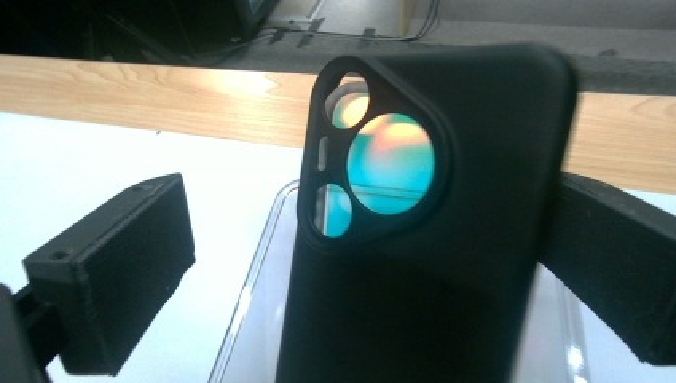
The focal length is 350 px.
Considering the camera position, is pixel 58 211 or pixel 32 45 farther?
pixel 32 45

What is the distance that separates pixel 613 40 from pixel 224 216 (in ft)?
5.287

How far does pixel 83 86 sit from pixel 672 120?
52.1 cm

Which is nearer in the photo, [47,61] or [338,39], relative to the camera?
[47,61]

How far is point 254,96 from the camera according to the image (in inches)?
12.48

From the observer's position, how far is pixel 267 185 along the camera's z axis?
0.229 metres

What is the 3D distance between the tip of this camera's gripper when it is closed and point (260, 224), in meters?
0.116

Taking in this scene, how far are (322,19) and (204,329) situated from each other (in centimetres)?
159.0

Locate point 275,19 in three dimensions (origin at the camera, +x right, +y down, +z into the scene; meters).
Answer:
(-0.287, -0.789, 1.591)

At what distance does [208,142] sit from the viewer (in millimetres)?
259

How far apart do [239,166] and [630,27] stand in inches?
65.77

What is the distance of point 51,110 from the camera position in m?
0.348

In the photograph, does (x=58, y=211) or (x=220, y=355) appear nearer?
(x=220, y=355)

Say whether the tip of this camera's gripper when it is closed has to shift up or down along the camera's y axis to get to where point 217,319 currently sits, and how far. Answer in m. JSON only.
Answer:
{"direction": "down", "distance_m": 0.062}

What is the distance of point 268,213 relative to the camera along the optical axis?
0.217 m

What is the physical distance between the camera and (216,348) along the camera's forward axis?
6.95 inches

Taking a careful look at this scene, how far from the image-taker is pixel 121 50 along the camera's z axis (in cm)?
128.2

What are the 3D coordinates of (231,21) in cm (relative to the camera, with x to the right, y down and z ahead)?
(-41.3, -66.5, 135.3)

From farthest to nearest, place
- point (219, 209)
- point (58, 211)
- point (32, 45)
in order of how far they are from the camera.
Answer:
point (32, 45), point (58, 211), point (219, 209)

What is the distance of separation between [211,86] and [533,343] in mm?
324

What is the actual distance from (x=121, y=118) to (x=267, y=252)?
230mm

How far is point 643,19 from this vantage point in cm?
129.6

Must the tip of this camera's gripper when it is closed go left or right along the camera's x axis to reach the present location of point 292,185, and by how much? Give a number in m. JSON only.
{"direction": "left", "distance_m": 0.038}

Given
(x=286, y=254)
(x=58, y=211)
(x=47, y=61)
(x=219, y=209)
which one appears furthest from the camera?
(x=47, y=61)

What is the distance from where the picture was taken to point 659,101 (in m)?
0.252

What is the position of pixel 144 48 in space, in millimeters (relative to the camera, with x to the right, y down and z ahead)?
(-740, -546, 1318)

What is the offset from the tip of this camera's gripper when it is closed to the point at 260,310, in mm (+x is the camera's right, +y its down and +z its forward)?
(-50, 57, 71)
